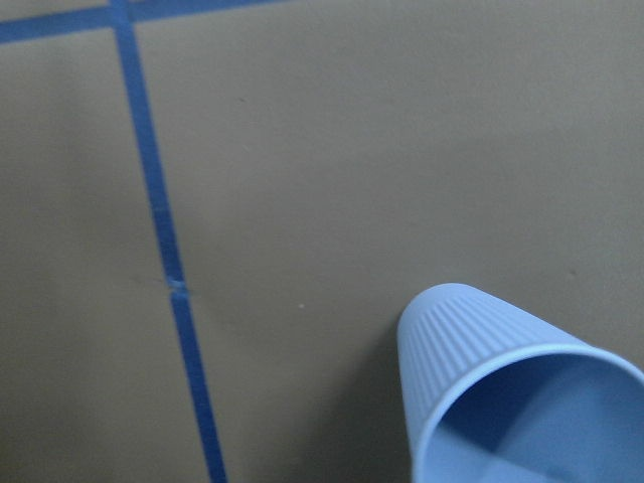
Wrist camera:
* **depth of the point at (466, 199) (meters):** 0.237
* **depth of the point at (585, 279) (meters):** 0.246
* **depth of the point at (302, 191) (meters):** 0.235
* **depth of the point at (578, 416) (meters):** 0.184
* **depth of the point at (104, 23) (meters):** 0.218
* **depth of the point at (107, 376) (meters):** 0.252
